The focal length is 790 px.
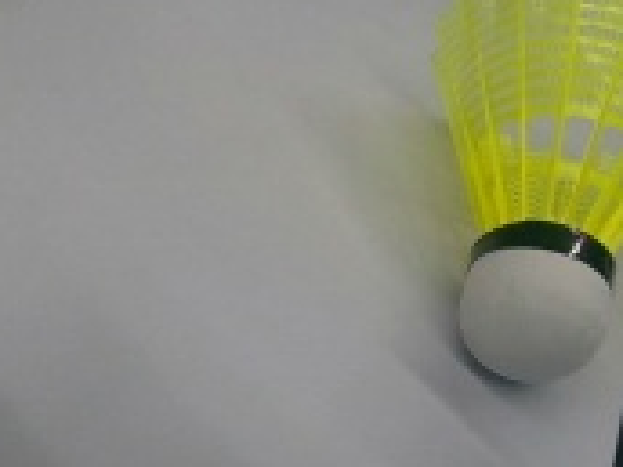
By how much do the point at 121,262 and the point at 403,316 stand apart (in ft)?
0.18

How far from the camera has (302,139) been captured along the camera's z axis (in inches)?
7.17

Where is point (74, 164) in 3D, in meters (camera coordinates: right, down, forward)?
(-0.046, -0.013, 0.152)

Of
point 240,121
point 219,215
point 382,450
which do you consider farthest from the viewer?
point 240,121

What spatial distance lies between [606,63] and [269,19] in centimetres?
8.9

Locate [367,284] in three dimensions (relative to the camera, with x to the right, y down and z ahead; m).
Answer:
(0.011, 0.010, 0.158)

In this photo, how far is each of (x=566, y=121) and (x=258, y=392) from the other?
7.7 cm

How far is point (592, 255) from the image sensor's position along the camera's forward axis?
14.3cm

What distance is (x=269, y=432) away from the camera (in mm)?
126

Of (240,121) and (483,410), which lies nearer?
(483,410)

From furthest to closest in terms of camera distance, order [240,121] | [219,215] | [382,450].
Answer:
[240,121] → [219,215] → [382,450]

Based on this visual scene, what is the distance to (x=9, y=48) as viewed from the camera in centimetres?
16.7

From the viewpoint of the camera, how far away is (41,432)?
0.11m

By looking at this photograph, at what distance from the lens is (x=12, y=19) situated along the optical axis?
0.17 metres

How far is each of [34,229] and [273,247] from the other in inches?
1.80

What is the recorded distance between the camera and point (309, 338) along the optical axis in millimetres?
143

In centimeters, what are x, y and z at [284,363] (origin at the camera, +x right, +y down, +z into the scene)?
(-0.5, 2.3, 13.7)

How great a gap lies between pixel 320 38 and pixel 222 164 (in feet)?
0.21

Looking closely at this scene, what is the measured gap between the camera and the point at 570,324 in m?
0.14

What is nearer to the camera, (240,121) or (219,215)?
(219,215)

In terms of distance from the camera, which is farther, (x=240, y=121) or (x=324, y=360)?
(x=240, y=121)

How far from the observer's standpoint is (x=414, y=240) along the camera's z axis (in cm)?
17.2

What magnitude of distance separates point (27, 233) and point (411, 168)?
92 millimetres
